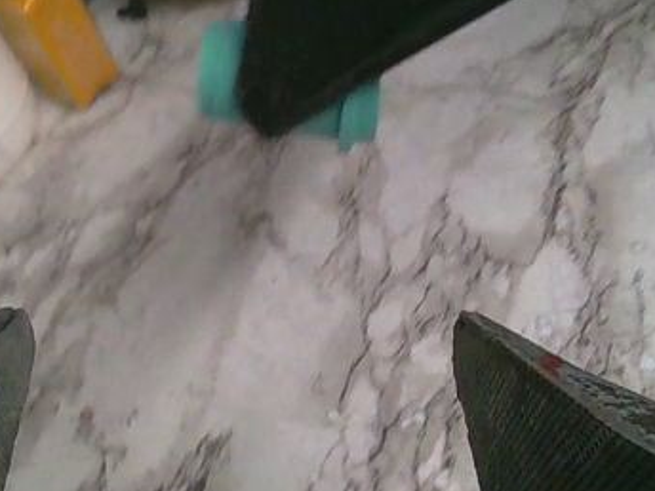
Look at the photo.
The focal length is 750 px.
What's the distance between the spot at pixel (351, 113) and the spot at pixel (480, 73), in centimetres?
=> 26.5 cm.
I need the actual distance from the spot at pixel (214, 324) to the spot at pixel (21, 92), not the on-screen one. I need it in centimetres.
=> 21.6 cm.
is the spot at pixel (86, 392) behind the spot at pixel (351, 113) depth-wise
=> Yes.
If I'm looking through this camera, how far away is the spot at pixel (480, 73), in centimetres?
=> 41.2 cm.
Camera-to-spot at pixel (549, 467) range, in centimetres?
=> 10.7 cm.
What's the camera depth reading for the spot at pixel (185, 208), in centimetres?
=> 39.7 cm.
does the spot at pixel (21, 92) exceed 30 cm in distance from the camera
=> Yes.
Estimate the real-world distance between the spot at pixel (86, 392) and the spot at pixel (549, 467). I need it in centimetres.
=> 27.3 cm.
